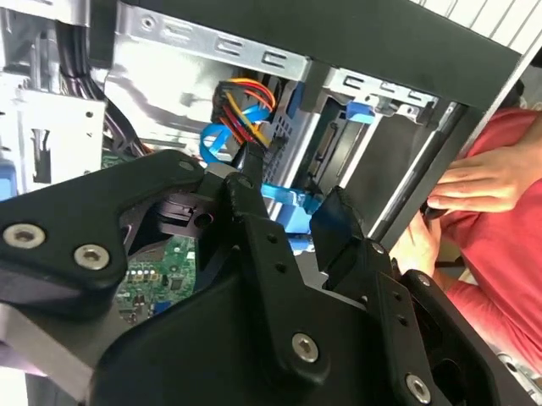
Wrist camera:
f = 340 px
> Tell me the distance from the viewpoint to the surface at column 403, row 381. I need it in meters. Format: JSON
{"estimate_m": 0.065}
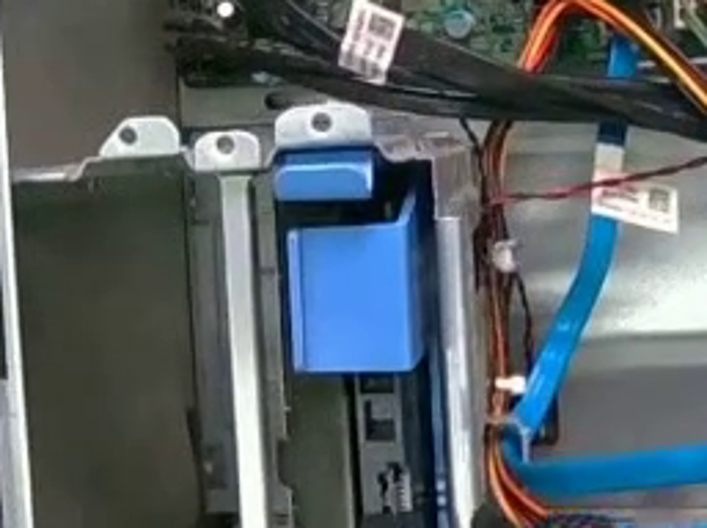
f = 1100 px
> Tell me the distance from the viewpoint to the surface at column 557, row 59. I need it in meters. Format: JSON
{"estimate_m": 0.316}
